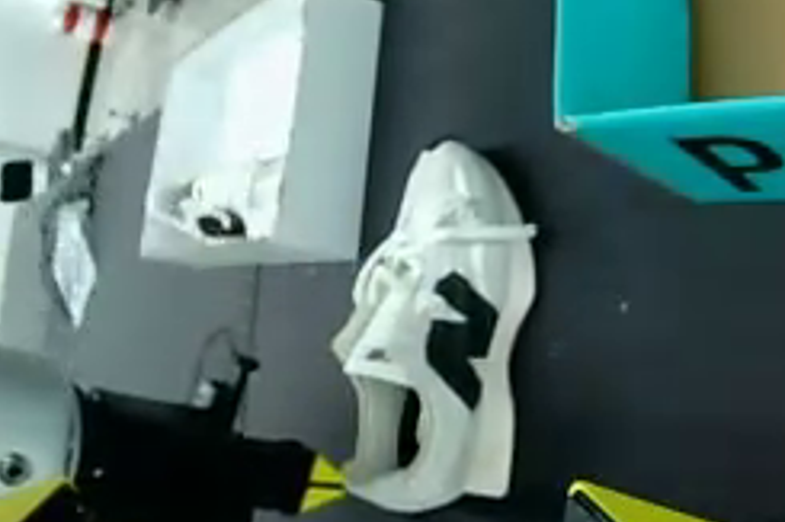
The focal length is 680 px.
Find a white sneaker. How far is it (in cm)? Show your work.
Position in the image: (443, 293)
Opposite edges: (408, 512), (457, 143)
Size in the image = √((457 − 408)² + (512 − 143)²) = 372 px
Real size ≈ 27.8 cm
Distance from the camera = focal length × real size ÷ size in the image = 680 × 27.8 ÷ 372 = 50.8 cm
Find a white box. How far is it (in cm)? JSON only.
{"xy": [267, 100], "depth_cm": 89.3}
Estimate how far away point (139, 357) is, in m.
1.173
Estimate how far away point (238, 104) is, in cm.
97.1
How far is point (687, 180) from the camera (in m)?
0.351
